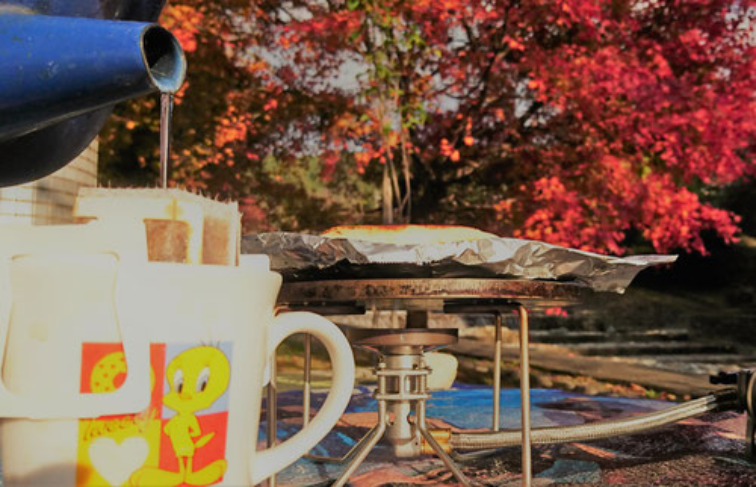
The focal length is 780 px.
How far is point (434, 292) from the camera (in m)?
0.48
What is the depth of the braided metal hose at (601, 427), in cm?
82.0
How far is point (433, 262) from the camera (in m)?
0.50
